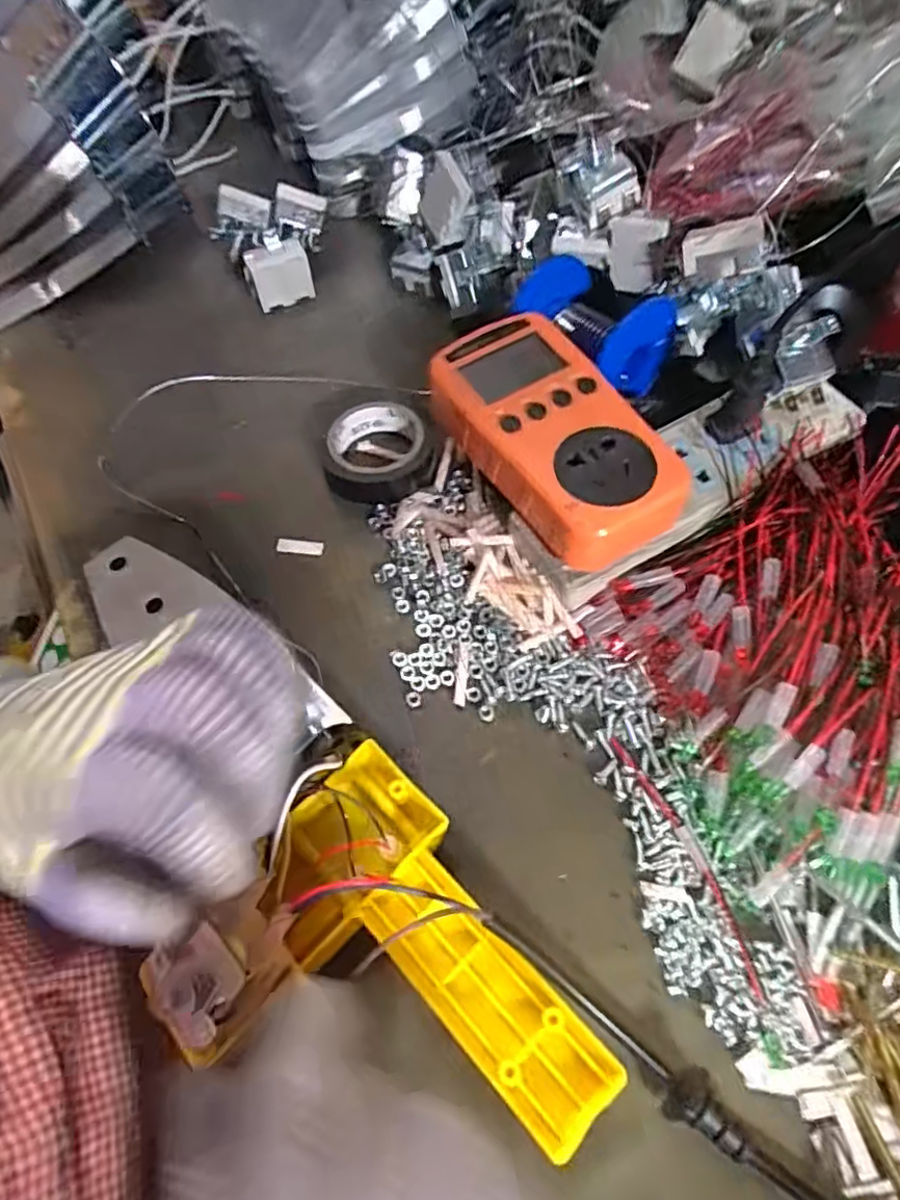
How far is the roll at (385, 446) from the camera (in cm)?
35.6
